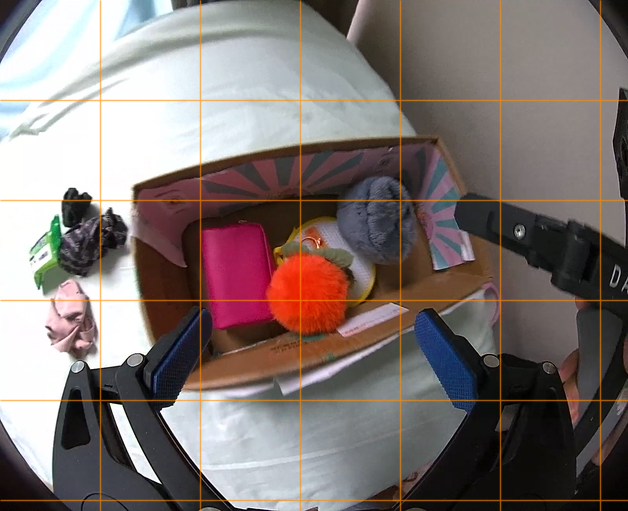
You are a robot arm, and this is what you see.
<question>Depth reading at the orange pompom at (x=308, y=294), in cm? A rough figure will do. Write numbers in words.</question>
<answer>twenty centimetres</answer>
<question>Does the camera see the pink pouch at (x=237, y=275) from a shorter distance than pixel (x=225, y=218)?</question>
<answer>yep</answer>
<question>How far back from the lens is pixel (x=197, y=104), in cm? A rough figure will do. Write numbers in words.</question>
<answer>thirty-two centimetres</answer>
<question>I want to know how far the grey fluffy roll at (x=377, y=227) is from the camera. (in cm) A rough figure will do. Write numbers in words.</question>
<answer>twenty-three centimetres</answer>
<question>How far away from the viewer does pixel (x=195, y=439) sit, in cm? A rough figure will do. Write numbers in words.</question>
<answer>twenty-one centimetres</answer>
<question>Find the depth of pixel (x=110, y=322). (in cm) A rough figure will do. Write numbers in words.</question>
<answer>twenty-three centimetres</answer>
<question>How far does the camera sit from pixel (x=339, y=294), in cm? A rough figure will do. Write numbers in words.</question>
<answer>twenty centimetres</answer>
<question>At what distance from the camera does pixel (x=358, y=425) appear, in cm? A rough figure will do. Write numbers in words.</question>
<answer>twenty-five centimetres</answer>
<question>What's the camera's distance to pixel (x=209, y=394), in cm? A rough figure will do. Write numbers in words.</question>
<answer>twenty-four centimetres</answer>
